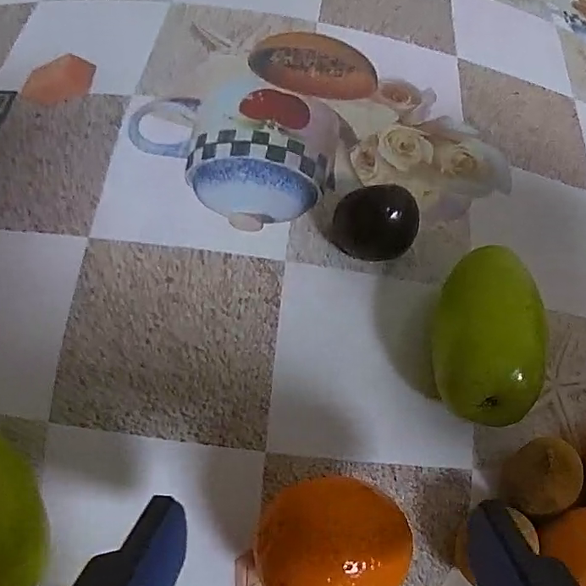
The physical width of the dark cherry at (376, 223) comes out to 0.028 m.
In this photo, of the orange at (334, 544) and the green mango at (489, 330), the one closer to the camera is the orange.
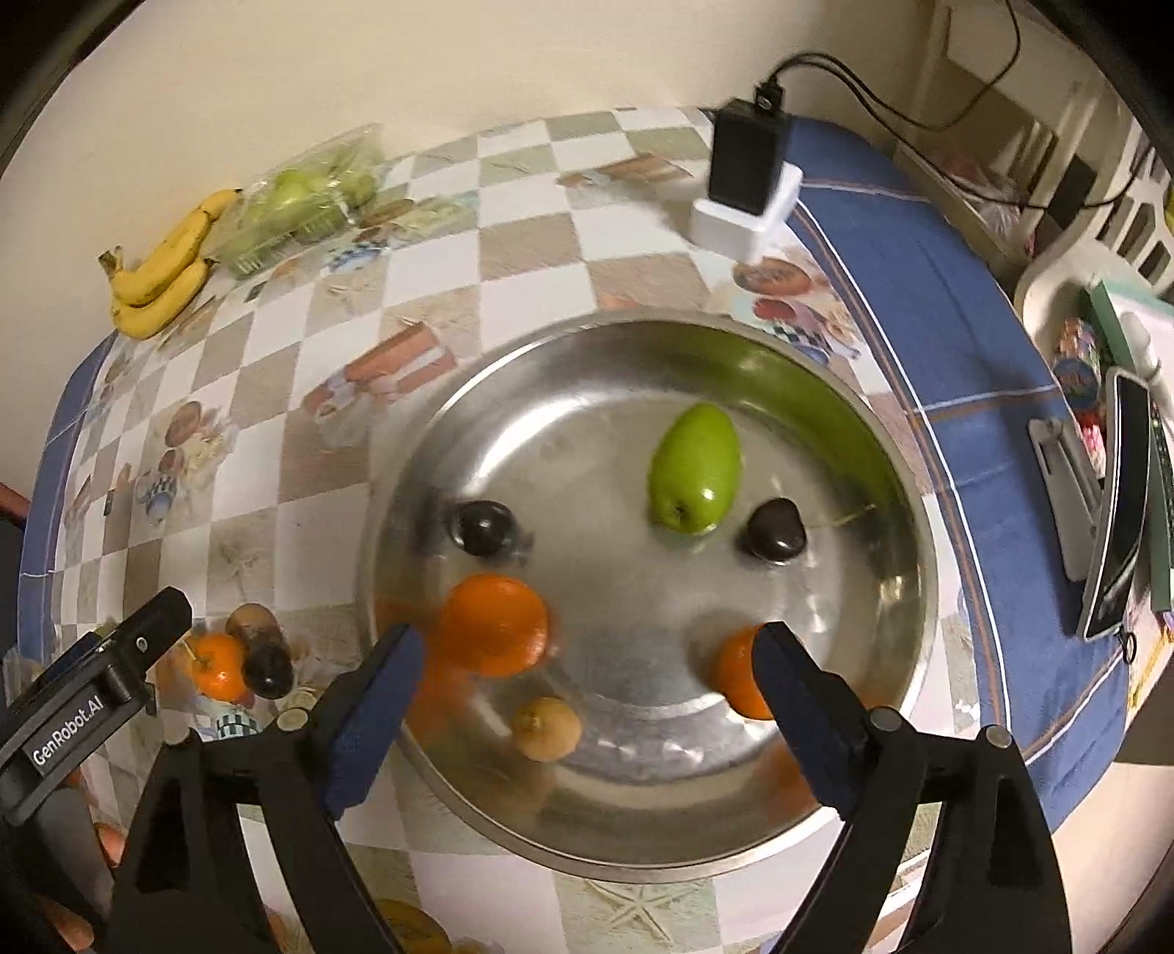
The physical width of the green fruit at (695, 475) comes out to 0.035 m.
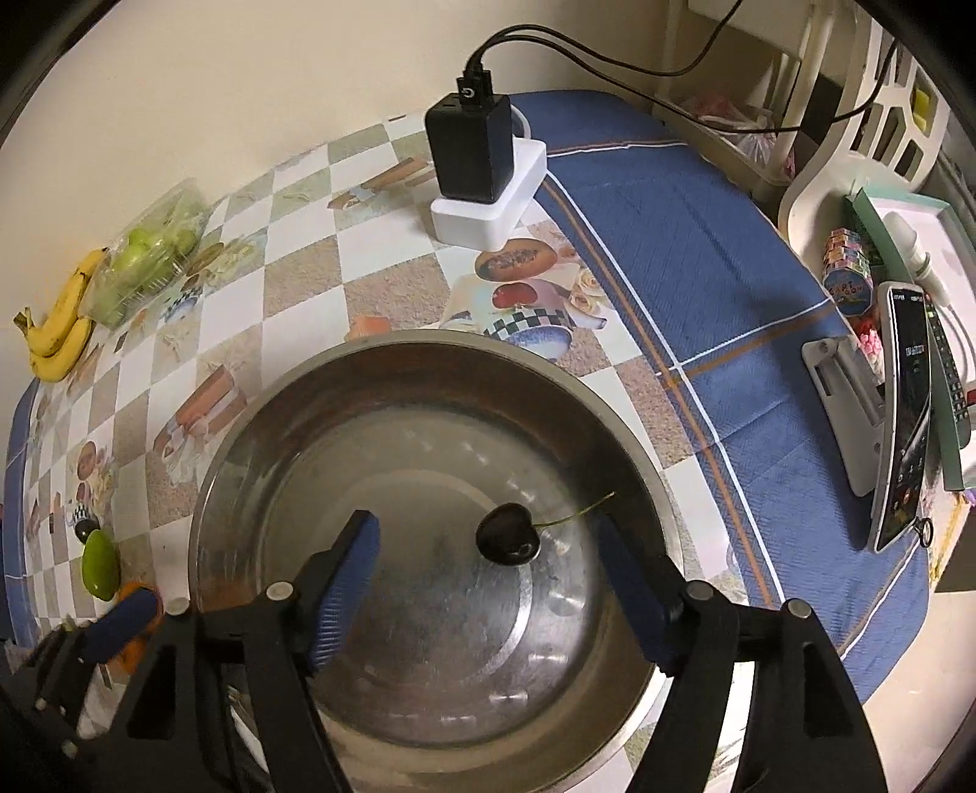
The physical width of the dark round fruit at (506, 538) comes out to 0.025 m.
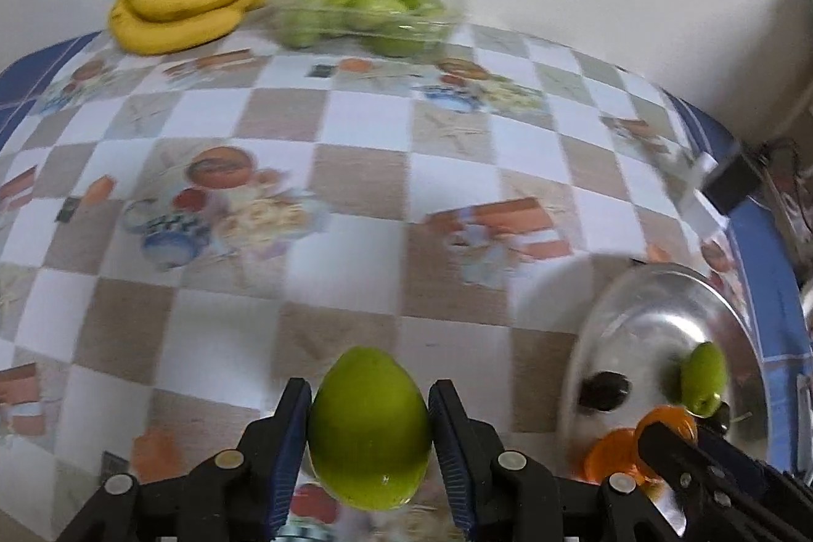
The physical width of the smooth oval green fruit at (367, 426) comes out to 0.036 m.
